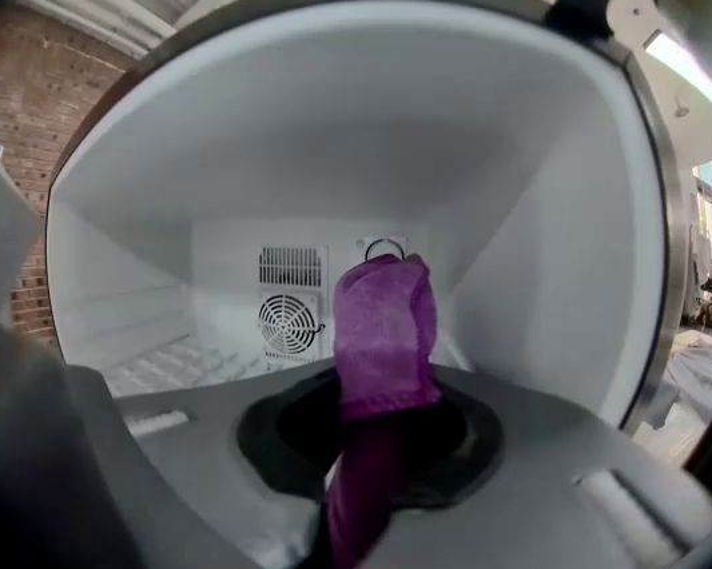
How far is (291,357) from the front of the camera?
10.45 inches

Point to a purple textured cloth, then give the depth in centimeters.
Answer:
(386, 322), 9.0 centimeters

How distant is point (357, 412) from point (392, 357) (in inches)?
1.07

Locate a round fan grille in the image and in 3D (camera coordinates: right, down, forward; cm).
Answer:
(293, 319), at (-7.8, 4.4, 24.7)

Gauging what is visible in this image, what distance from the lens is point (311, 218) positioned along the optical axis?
0.719 ft

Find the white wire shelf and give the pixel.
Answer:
[167,362]

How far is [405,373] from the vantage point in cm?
8.0

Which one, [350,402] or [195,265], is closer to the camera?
[350,402]

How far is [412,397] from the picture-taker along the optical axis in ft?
0.245

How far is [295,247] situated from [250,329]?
13.5cm

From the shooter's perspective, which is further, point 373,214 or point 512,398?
point 373,214

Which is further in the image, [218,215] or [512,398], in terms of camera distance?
[218,215]

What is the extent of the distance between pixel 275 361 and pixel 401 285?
24.7cm

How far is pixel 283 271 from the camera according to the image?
0.242 m

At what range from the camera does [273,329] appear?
254mm

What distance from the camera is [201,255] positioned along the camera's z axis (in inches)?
10.08

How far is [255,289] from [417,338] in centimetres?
23.3

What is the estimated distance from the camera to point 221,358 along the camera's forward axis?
0.952ft

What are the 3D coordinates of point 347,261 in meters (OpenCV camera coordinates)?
(-0.009, -0.027, 0.230)

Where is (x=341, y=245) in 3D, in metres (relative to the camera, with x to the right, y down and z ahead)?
(-0.017, -0.045, 0.228)
